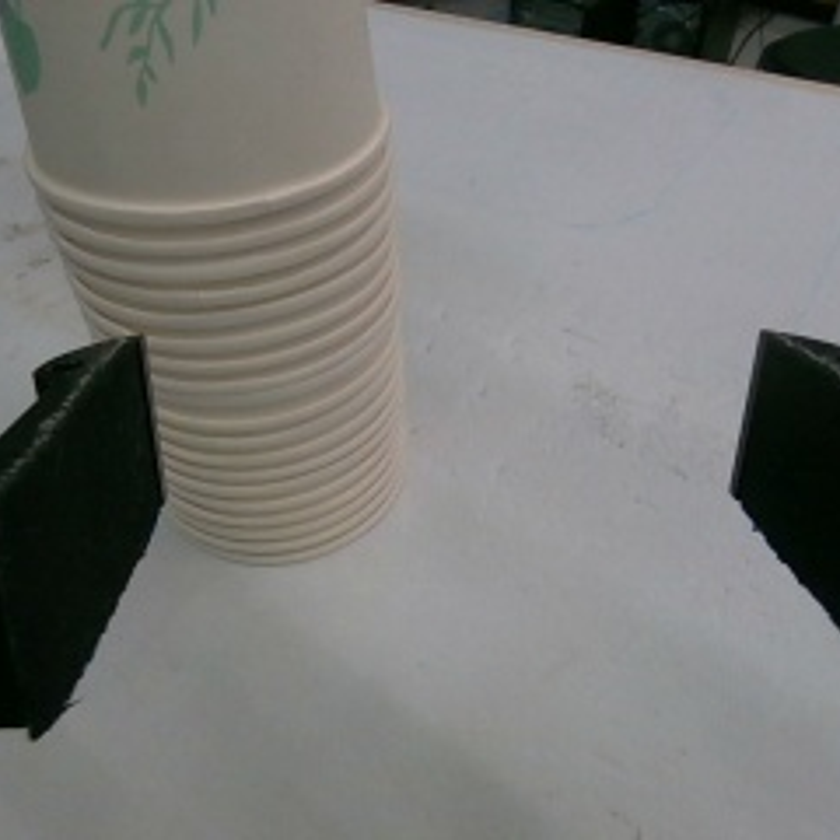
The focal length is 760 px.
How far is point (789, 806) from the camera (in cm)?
14.9
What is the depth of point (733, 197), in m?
0.32
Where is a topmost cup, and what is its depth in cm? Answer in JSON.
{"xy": [201, 99], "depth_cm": 12.1}
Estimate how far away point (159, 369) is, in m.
0.16
